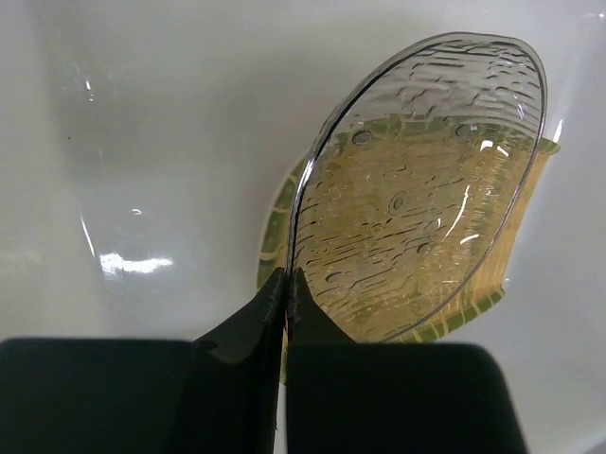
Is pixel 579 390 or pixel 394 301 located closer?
pixel 394 301

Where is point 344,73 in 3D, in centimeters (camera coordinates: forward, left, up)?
(19.1, -2.1, 8.1)

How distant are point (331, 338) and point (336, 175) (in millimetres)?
86

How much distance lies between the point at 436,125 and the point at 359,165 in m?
0.04

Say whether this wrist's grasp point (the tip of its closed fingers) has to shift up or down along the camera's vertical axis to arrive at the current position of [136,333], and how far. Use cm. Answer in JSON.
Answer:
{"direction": "down", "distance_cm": 4.0}

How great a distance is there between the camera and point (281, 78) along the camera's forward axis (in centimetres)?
17.9

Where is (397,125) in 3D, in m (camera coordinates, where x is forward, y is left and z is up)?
(0.155, -0.039, 0.044)

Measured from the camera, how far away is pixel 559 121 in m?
0.28

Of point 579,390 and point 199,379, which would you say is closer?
point 199,379

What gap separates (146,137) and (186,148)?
18 millimetres

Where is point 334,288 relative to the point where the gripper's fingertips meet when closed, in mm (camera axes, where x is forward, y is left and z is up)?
(28, -21, -11)

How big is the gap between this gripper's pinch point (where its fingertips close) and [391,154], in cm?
6.7

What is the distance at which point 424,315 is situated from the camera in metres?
0.23

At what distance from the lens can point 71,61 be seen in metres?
0.14

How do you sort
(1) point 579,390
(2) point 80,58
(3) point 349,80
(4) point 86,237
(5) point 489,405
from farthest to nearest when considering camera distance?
1. (1) point 579,390
2. (3) point 349,80
3. (4) point 86,237
4. (2) point 80,58
5. (5) point 489,405

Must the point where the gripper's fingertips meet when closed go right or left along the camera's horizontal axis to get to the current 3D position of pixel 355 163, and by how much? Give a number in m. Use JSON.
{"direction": "right", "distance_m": 0.028}

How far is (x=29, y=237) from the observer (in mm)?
160

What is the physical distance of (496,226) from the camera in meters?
0.22

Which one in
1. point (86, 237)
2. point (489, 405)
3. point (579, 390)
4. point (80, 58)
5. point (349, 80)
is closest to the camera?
point (489, 405)

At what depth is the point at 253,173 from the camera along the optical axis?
193 millimetres

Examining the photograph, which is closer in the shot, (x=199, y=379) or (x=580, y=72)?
(x=199, y=379)

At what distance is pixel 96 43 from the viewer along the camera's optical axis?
14.2cm

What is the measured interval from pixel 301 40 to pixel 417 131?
0.230ft

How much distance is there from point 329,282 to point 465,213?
0.283 ft

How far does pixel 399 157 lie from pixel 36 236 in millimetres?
163

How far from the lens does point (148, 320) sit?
0.667 feet

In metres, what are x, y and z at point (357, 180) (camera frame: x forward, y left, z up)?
(0.158, -0.023, 0.021)
